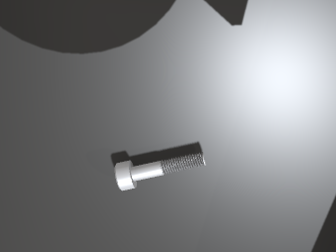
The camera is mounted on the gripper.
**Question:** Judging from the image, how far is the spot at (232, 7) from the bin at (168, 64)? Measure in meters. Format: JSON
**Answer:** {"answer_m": 0.032}

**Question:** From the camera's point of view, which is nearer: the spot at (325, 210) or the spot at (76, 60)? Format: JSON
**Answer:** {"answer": "spot at (76, 60)"}

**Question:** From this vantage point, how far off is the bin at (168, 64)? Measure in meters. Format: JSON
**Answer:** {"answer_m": 0.189}

